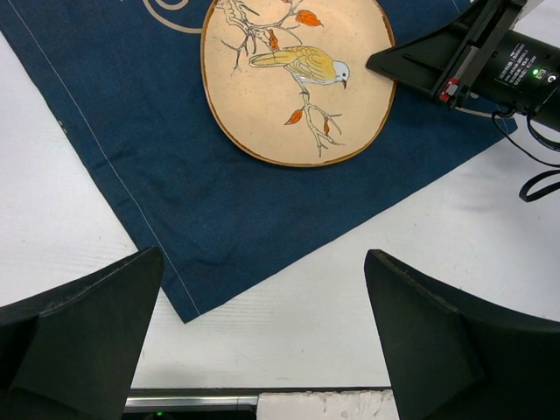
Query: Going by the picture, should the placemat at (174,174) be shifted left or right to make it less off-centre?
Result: right
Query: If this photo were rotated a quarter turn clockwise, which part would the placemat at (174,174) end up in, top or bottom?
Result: top
